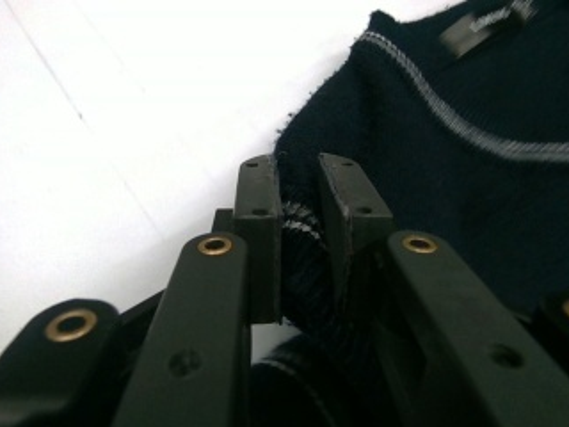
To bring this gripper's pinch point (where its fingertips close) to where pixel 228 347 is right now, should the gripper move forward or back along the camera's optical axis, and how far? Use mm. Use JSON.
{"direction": "back", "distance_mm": 55}

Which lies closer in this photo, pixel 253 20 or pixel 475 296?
pixel 475 296

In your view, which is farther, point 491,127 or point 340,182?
point 491,127

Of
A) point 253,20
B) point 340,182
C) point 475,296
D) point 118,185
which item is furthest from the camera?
point 253,20

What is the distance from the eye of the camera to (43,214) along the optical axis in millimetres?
142

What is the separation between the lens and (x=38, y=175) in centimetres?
15.0

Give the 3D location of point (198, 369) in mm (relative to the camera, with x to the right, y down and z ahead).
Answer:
(-11, 20, 50)

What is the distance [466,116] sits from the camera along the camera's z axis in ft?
0.584

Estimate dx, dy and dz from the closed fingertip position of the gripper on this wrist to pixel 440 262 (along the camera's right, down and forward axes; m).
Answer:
(0.027, 0.014, -0.035)

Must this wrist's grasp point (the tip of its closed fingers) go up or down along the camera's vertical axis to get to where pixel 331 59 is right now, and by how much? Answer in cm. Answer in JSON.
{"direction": "up", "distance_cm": 7.5}

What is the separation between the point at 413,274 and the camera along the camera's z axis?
0.069m

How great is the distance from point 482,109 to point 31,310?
20.1 cm

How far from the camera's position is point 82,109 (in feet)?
0.556

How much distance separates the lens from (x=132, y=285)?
131 mm

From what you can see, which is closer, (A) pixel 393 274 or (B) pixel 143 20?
(A) pixel 393 274

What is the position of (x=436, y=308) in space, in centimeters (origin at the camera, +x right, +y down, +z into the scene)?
(2.4, 1.5, 6.1)

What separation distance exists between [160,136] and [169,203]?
35 millimetres

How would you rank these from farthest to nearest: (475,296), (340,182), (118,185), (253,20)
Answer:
(253,20), (118,185), (340,182), (475,296)

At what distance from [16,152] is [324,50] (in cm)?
15.2

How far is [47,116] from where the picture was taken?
166 mm

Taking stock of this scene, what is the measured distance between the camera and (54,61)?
183mm

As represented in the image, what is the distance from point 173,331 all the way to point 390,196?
108 millimetres

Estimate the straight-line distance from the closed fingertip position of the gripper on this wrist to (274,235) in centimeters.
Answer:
2.4

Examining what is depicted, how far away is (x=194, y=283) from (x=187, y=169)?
9.9 cm

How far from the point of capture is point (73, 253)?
13.5cm

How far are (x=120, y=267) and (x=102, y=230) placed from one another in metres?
0.017

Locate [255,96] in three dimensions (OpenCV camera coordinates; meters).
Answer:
(-0.014, -0.055, 0.182)
